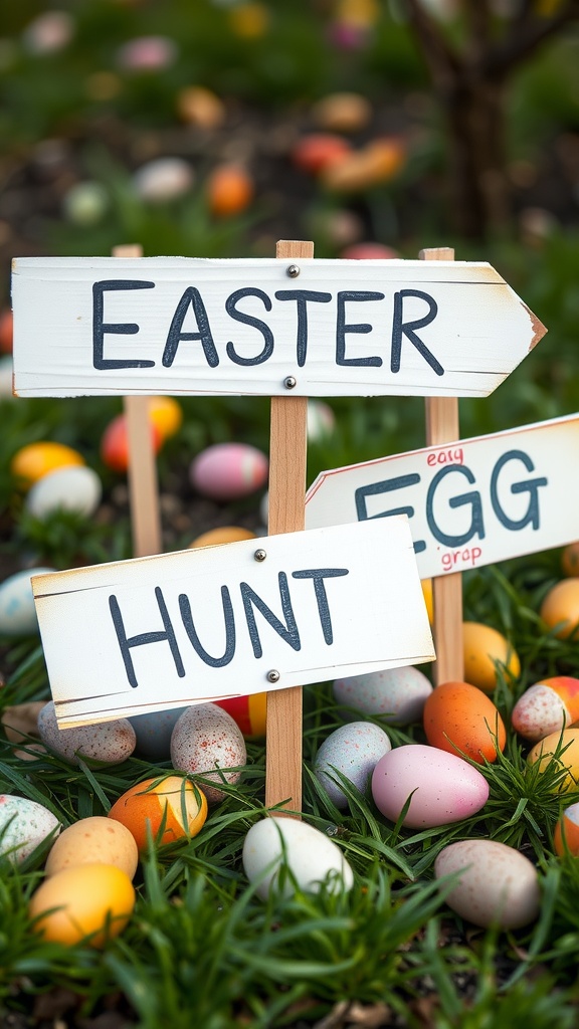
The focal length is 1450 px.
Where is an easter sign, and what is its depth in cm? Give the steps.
Pixel: (263, 328)
Opposite edges: (16, 324), (544, 332)
Apparent size = √((544 − 16)² + (332 − 324)²) = 528 px
True size ≈ 25.7 cm
Depth = focal length × true size / apparent size = 1450 × 25.7 / 528 = 70.6 cm
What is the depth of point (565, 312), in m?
1.22
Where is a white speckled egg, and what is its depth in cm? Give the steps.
Pixel: (294, 857)
Opposite edges: (243, 846), (352, 872)
Apparent size = √((352 − 243)² + (872 − 846)²) = 112 px
True size ≈ 5.2 cm
Depth = focal length × true size / apparent size = 1450 × 5.2 / 112 = 67.3 cm
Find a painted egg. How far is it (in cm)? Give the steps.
Pixel: (426, 786)
Opposite edges: (372, 779), (488, 795)
Apparent size = √((488 − 372)² + (795 − 779)²) = 117 px
True size ≈ 5.8 cm
Depth = focal length × true size / apparent size = 1450 × 5.8 / 117 = 71.9 cm
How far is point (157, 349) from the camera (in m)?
0.70
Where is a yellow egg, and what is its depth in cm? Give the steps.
Pixel: (82, 904)
Opposite edges: (31, 917), (134, 891)
Apparent size = √((134 − 31)² + (917 − 891)²) = 106 px
True size ≈ 4.8 cm
Depth = focal length × true size / apparent size = 1450 × 4.8 / 106 = 65.7 cm
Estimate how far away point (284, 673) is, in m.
0.71
